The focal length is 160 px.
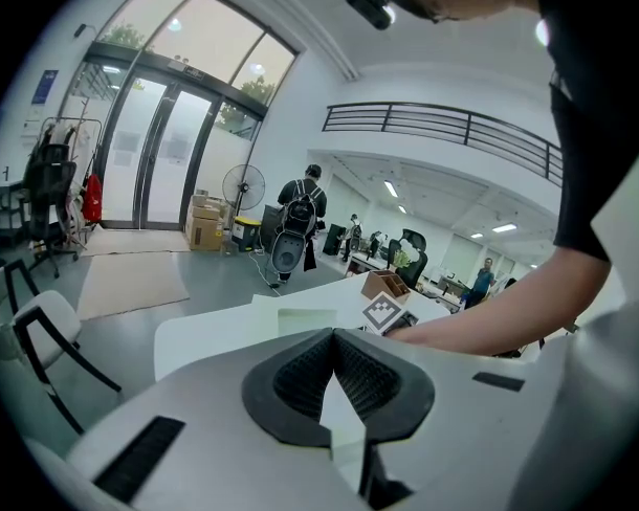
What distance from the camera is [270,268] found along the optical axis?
2.368 m

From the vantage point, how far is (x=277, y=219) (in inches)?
107.35

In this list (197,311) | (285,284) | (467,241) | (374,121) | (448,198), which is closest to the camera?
(197,311)

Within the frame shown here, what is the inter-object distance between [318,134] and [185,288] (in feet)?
12.637

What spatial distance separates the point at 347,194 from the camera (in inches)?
204.66

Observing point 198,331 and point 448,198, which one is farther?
point 448,198

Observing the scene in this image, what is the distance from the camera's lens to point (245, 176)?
2523mm

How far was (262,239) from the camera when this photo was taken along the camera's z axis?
2973 mm

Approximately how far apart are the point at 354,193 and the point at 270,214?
3.749 metres

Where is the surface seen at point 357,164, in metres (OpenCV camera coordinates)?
(1.005, -2.446, 3.829)

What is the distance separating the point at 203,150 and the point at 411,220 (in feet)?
21.084

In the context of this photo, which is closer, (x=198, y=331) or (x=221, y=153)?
(x=198, y=331)

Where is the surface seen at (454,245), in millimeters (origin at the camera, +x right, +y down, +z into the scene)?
(4874, -351, 4637)

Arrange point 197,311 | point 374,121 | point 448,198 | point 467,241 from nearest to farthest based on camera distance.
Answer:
1. point 197,311
2. point 374,121
3. point 448,198
4. point 467,241

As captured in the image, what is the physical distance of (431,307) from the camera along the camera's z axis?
76.2cm

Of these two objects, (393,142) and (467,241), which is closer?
(393,142)

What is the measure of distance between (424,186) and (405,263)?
360.9 centimetres

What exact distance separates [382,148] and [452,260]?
4.919 metres

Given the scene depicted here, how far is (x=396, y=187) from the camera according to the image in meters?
3.989

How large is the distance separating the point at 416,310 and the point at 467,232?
5.737 meters

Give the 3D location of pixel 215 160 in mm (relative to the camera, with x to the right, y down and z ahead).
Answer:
(-1897, -1690, 2331)

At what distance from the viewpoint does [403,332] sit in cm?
22.1

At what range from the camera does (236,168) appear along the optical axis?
2.278 meters
